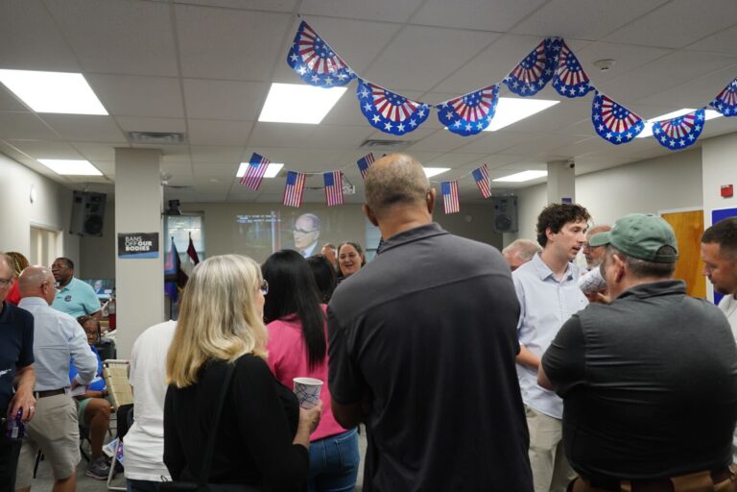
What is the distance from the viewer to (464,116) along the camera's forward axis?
3846mm

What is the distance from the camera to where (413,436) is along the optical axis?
3.76 feet

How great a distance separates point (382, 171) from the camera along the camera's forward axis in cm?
123

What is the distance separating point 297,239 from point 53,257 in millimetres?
5116

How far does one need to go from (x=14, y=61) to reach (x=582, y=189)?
7.95 metres

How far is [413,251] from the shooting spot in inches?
46.1

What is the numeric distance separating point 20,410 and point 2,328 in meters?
0.36

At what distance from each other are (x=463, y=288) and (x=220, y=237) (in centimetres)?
1199

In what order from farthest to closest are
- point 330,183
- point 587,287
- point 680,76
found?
1. point 330,183
2. point 680,76
3. point 587,287

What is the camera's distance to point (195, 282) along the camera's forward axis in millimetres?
1515

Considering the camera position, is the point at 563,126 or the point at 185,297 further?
the point at 563,126

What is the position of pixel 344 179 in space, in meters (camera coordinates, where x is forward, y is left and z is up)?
(8.61, 0.36, 1.03)

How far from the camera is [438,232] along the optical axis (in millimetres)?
1213

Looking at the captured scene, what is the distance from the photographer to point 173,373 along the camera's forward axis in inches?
56.0

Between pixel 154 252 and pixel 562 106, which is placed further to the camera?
pixel 154 252

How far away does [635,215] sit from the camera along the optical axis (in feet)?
4.87

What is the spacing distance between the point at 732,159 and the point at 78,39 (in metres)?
6.40

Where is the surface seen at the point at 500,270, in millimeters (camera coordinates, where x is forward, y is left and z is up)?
(1202, -284, -53)

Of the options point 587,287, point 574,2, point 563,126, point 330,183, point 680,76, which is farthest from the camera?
point 330,183

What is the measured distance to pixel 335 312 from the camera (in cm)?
118

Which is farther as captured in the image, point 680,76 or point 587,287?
point 680,76

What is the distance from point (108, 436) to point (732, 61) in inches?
219

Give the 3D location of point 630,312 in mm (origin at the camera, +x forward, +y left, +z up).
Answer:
(1352, -633, -161)
